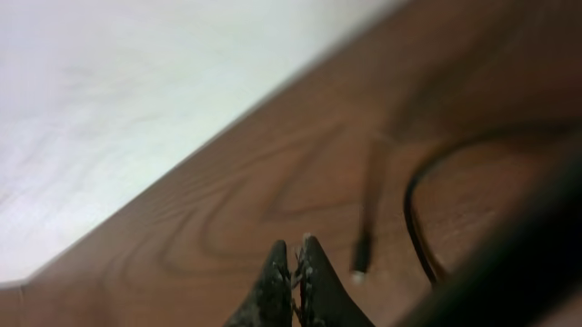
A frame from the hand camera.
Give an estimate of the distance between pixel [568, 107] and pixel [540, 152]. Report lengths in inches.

1.0

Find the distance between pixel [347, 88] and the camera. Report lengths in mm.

227

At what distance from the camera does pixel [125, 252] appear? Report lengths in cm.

42.8

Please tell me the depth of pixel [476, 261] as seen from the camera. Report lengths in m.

0.165

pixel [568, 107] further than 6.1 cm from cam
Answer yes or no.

yes

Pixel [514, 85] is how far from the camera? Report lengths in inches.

6.4

